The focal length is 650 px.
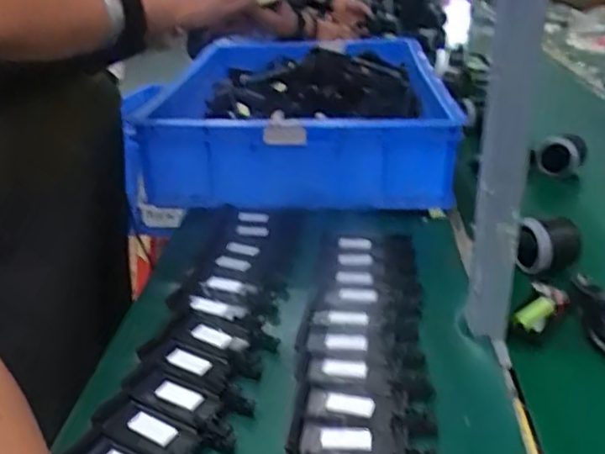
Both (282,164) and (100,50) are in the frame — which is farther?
(282,164)

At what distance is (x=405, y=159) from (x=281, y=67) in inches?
23.29

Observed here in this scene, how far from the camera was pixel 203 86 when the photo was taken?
1.209 metres

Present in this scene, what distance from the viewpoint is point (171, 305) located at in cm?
63.8

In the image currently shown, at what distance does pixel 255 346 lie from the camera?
57.7 centimetres

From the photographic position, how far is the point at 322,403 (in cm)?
49.6

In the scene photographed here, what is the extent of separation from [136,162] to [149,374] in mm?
404

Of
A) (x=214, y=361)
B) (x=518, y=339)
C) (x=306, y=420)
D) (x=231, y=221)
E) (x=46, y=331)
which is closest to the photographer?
(x=306, y=420)

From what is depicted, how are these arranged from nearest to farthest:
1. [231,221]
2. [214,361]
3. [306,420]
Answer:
[306,420] < [214,361] < [231,221]

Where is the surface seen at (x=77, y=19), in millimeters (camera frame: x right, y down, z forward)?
(-215, -198, 618)

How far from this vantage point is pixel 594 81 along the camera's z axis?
63.34 inches

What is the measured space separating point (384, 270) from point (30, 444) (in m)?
0.429

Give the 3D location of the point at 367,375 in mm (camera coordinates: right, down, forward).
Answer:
(53, 121, 526)

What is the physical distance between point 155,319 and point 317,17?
1.629 metres

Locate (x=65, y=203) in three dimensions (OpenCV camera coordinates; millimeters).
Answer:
(-250, -25, 684)

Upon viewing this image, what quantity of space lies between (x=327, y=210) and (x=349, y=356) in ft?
1.066

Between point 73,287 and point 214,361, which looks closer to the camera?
point 214,361

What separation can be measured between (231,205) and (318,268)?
0.198 meters

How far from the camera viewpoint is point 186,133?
2.709ft

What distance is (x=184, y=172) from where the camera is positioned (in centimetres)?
86.4

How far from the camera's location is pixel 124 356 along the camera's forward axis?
0.549 metres

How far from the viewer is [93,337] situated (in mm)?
691

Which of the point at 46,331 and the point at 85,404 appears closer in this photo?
the point at 85,404
